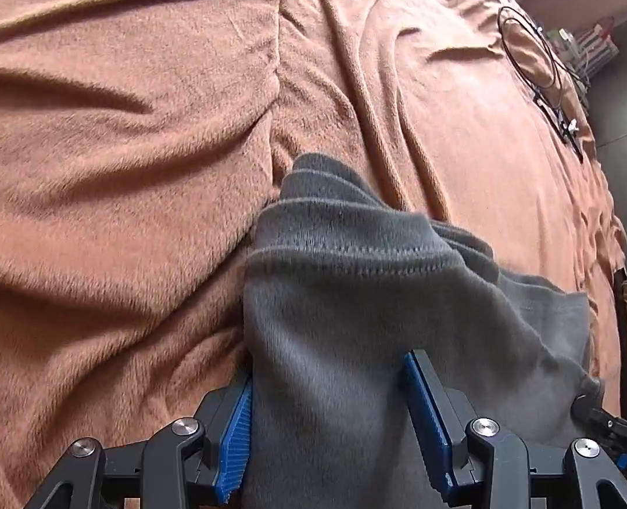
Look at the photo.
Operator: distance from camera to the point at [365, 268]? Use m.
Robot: About 0.110 meters from the camera.
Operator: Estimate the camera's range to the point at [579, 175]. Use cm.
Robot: 47.6 centimeters, roughly.
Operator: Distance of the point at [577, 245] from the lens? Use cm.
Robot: 35.3 centimeters or so.
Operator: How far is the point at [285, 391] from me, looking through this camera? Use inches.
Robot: Around 3.7 inches.
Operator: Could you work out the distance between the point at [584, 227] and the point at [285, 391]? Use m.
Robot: It's about 0.483 meters.
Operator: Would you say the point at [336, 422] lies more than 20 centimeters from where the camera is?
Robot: No.
